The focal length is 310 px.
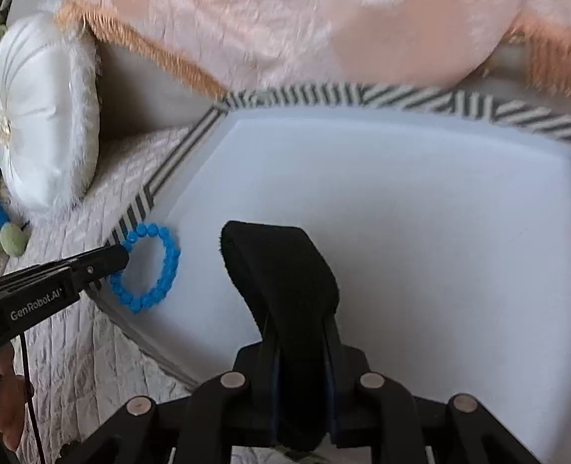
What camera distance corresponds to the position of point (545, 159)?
0.469ft

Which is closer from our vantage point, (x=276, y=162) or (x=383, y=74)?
(x=383, y=74)

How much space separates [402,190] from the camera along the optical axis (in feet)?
0.597

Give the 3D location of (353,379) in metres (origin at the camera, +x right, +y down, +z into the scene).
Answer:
(0.019, 0.041, 0.077)

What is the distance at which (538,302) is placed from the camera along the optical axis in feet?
0.368

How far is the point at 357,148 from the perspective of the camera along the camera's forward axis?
0.215 metres

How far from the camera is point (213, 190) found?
0.834 ft

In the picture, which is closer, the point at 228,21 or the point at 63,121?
the point at 228,21

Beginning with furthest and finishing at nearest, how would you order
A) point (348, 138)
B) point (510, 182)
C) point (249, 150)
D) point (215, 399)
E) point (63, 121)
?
1. point (63, 121)
2. point (249, 150)
3. point (348, 138)
4. point (510, 182)
5. point (215, 399)

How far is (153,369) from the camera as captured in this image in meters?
0.180

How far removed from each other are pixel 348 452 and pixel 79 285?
0.189 meters

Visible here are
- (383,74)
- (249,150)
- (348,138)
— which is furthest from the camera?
(249,150)

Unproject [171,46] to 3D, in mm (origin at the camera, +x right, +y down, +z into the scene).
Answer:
(-132, -213, 284)

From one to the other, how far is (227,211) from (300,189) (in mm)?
60

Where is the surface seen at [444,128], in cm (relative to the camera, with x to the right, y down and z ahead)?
(10.9, -7.3, 18.2)

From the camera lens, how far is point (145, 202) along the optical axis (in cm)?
24.2

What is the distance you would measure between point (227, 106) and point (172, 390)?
0.843 feet

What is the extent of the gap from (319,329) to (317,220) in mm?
101

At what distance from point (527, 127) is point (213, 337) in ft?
0.786

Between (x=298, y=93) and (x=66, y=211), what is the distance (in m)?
0.383

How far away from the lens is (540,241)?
0.417 ft

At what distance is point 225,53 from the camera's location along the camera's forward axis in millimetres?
233
